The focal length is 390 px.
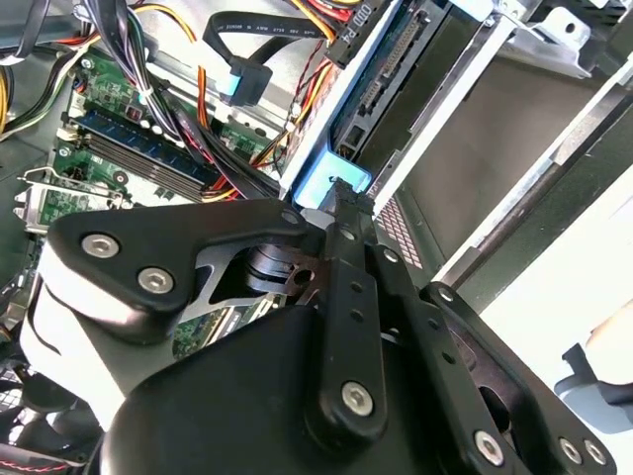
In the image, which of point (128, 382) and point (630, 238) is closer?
point (128, 382)

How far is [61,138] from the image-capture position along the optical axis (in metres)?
0.275

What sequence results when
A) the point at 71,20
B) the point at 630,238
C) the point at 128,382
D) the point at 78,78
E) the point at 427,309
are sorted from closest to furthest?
1. the point at 128,382
2. the point at 427,309
3. the point at 71,20
4. the point at 78,78
5. the point at 630,238

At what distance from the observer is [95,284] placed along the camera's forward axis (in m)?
0.067

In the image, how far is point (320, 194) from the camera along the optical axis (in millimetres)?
166

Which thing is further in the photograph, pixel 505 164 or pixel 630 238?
pixel 630 238

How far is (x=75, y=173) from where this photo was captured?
0.300m

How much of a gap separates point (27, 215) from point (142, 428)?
1.044ft

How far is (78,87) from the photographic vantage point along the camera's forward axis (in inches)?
10.38

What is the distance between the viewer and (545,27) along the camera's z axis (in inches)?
5.22

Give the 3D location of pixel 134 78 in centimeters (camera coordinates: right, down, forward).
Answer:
(-10.0, -8.6, 21.5)

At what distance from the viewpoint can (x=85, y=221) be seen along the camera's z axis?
77mm

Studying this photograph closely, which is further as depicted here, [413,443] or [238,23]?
[238,23]

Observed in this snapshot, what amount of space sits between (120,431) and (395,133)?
13.7cm

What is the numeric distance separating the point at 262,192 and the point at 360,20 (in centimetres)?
14.5

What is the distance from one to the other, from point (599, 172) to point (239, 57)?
0.133 meters

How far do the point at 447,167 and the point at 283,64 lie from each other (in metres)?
0.137

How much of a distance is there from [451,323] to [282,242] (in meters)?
0.052

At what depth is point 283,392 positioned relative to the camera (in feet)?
0.218

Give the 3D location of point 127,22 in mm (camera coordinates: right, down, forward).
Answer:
(-93, -106, 192)

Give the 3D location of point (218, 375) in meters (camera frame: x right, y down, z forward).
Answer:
(-0.016, 0.023, 0.064)

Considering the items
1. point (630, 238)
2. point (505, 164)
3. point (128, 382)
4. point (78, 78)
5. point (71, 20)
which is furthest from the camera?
point (630, 238)

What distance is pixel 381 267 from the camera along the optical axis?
11.1cm
